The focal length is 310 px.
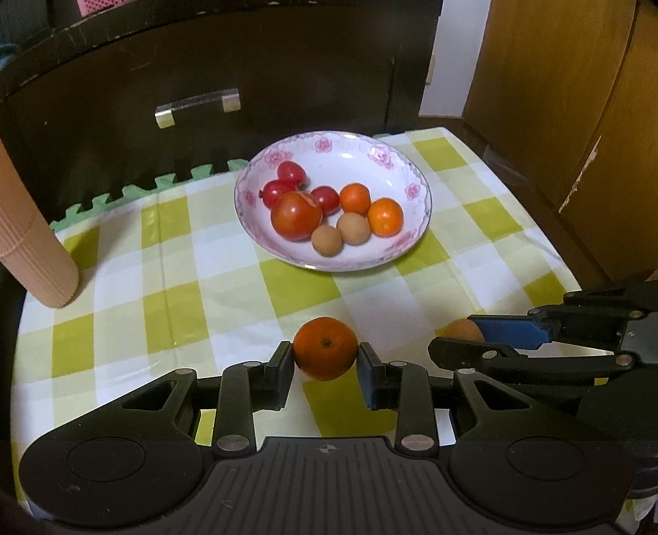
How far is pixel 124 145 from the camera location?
283mm

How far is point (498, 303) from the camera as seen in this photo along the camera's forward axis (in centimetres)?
25.9

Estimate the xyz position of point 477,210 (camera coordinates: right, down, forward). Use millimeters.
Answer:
(168, -66, 324)

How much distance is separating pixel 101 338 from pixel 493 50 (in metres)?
1.030

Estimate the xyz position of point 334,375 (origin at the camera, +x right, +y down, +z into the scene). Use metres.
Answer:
(0.003, 0.051, 0.142)

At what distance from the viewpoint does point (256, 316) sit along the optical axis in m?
0.246

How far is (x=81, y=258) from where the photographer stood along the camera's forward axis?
263mm

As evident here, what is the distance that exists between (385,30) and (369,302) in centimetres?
29.7

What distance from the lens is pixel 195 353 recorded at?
22.3 cm

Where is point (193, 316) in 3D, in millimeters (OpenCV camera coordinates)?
(-112, 40, 241)

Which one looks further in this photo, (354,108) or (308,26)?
(354,108)

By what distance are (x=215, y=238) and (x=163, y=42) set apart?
21.3 cm

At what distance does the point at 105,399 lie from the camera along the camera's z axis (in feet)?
0.621

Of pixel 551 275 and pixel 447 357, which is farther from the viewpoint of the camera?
pixel 551 275

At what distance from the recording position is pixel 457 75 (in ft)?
2.459

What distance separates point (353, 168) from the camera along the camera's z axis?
0.336 meters

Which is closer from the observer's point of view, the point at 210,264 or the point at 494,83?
the point at 210,264

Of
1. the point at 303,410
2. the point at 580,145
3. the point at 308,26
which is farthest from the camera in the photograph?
the point at 580,145

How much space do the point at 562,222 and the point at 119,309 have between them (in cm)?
86.1

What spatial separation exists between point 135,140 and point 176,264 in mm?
164

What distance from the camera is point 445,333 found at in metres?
0.174

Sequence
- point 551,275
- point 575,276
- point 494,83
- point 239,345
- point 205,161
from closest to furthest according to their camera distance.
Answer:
point 239,345, point 551,275, point 205,161, point 575,276, point 494,83

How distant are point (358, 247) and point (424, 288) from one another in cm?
6.9
